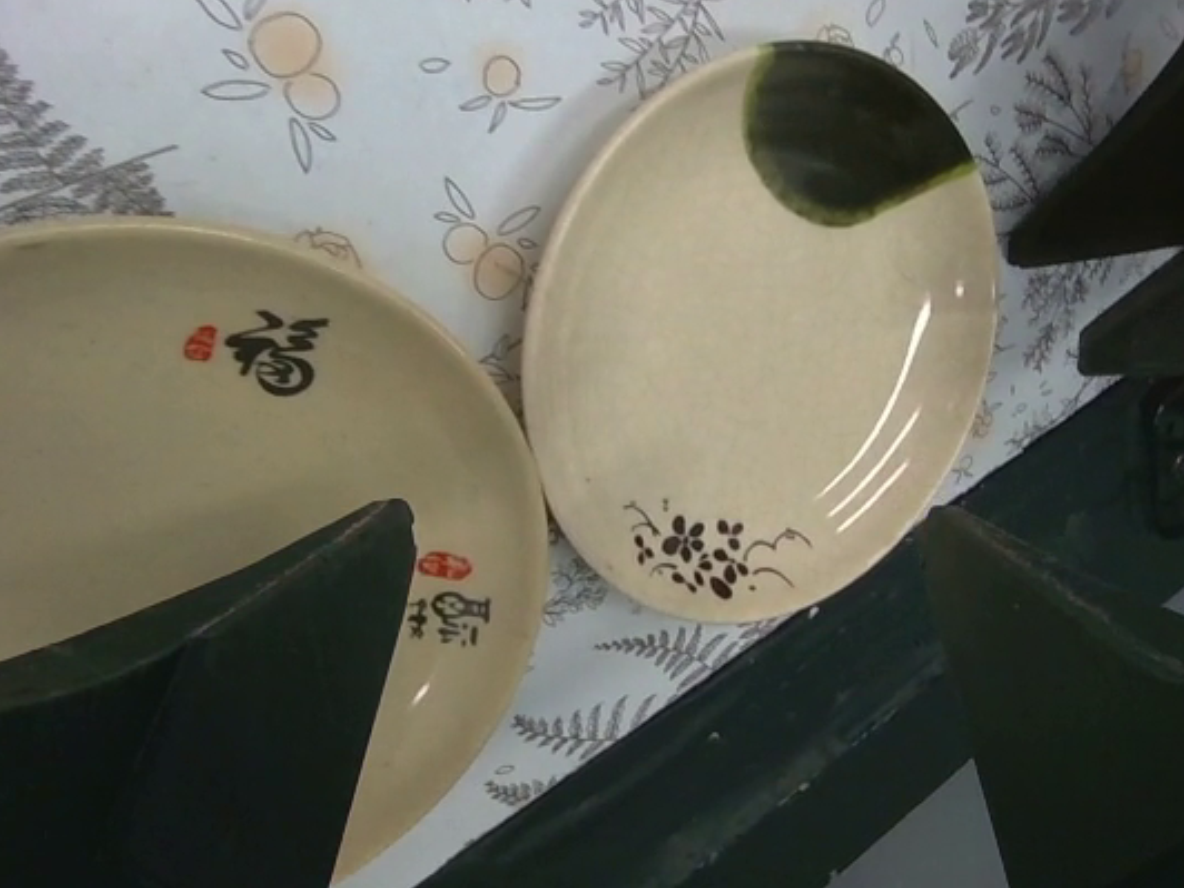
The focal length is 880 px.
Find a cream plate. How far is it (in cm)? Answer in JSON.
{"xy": [764, 312], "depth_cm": 24.0}
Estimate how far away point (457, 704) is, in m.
0.204
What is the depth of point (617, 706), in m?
0.251
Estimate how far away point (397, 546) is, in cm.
14.3
